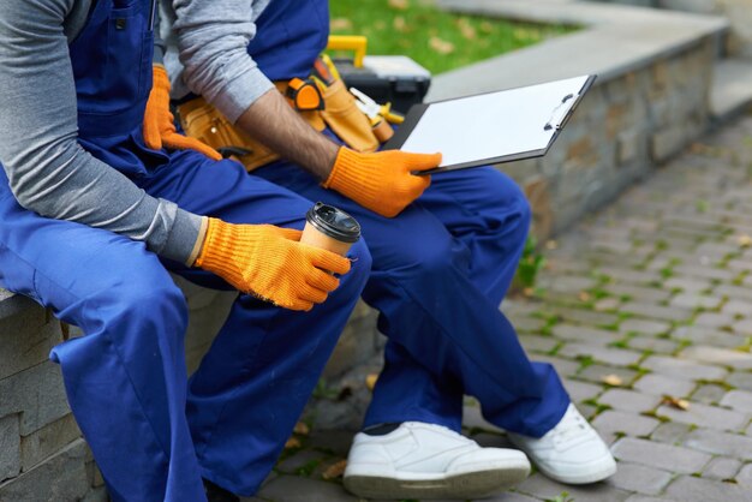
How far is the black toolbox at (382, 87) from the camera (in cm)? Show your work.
Endpoints: (333, 58), (421, 103)
True size ≈ 27.5 cm
Size in the image = √((421 − 333)² + (103 − 58)²) = 99 px
Focal length ≈ 1950 px
Depth = focal length × true size ÷ size in the image = 1950 × 27.5 ÷ 99 = 541.7 cm
